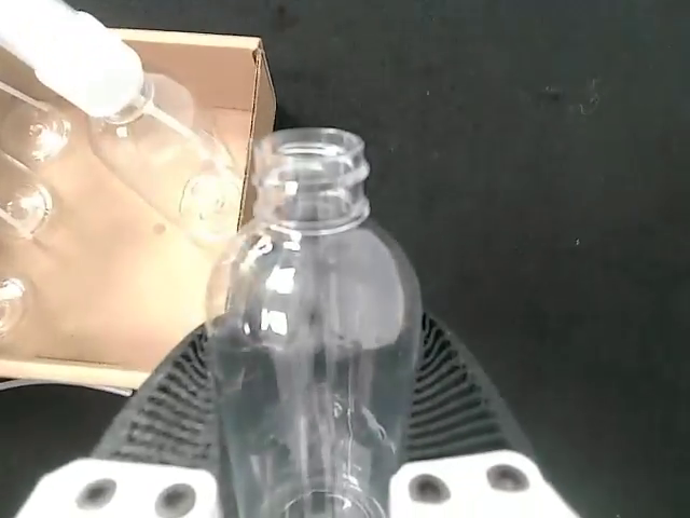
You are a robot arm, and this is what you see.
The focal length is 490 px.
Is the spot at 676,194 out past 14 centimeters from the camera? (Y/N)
Y
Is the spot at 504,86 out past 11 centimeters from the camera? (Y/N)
Y
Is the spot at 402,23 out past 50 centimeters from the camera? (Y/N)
N
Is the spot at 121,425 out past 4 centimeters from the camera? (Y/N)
Y
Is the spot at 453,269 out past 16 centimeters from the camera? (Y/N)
Y
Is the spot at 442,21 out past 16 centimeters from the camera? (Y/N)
Y
